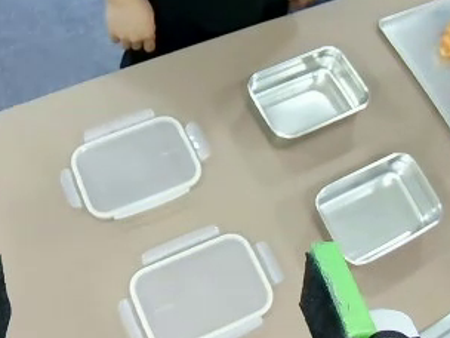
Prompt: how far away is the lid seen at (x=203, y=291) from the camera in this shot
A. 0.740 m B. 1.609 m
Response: A

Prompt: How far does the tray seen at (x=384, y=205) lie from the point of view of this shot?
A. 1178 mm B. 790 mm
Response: B

